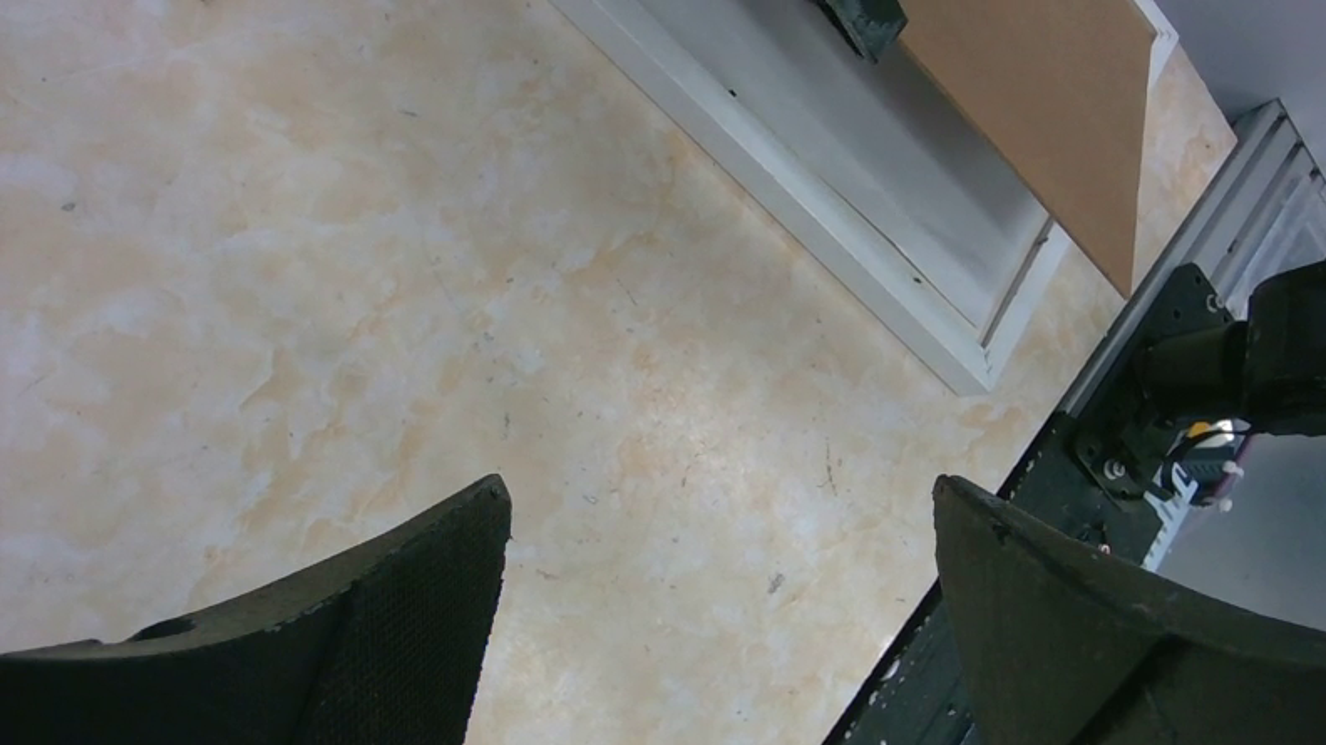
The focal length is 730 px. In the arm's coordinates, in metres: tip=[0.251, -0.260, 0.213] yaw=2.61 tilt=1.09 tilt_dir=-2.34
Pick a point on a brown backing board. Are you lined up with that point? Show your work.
Brown backing board: pixel (1037, 66)
Going straight down, the gripper lands at: (548, 511)
Offset right in the picture ~ 0.206 m
Offset up in the picture ~ 0.213 m
Picture right, in the arm's axes = (cos(yaw), sin(yaw)) = (cos(2.61), sin(2.61)) = (-0.862, 0.507)
Picture up, in the arm's axes = (-sin(yaw), cos(yaw)) = (-0.507, -0.862)
Move = offset right * picture right + offset up * picture up = 0.206 * (-0.862, 0.507) + 0.213 * (-0.507, -0.862) = (-0.286, -0.079) m
Target = tip + move = (0.251, -0.260) + (-0.286, -0.079) = (-0.035, -0.339) m
Distance to move = sqrt((-0.286)**2 + (-0.079)**2) = 0.297 m
Lined up (within 0.02 m)? 0.297 >= 0.02, so no
